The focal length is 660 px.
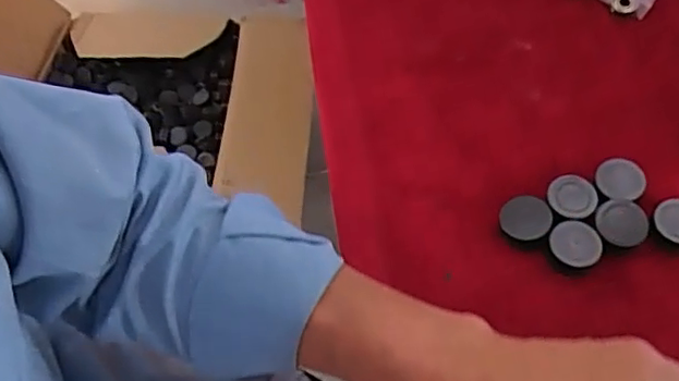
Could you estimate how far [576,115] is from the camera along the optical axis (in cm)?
46.0

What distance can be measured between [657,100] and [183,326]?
363 millimetres

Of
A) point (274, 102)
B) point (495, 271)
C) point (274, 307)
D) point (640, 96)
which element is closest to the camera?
point (274, 307)

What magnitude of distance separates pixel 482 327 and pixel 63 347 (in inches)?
11.95

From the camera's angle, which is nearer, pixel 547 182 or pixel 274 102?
pixel 547 182

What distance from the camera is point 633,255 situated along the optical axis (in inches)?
15.54

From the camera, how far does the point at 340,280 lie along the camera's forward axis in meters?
0.338

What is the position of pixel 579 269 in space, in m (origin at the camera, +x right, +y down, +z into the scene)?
(0.149, 0.049, 0.398)

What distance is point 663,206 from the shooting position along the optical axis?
1.342 ft

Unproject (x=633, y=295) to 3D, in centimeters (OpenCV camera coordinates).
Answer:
(17.9, 6.4, 38.6)

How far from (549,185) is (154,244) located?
9.65 inches

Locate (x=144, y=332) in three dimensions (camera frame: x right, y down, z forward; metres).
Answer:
(-0.106, 0.078, 0.371)

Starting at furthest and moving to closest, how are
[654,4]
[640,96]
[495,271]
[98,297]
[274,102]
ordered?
[274,102] → [654,4] → [640,96] → [495,271] → [98,297]

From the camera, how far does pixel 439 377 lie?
28.6cm

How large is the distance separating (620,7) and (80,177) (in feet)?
1.400

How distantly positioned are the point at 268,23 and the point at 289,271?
1.067m

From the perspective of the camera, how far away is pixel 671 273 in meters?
0.389

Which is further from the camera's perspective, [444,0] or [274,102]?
[274,102]

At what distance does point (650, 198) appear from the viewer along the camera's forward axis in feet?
1.358

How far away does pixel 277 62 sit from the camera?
4.282 ft

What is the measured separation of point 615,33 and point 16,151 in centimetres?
43.1

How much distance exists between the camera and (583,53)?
1.634 ft

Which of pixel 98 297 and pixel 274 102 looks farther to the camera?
pixel 274 102
